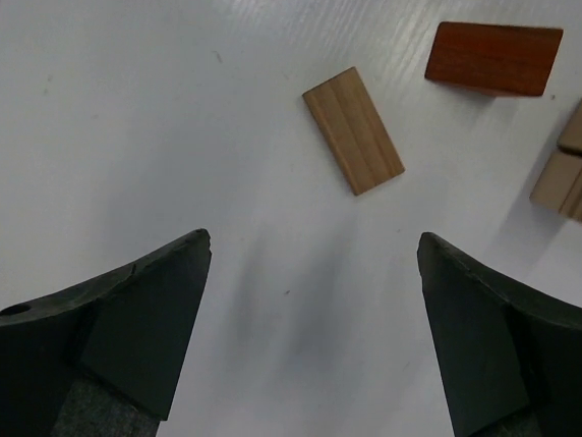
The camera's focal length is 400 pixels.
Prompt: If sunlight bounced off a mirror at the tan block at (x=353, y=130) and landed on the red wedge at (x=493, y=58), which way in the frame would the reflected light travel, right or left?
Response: right

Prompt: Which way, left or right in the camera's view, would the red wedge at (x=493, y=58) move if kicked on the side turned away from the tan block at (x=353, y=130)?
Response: left

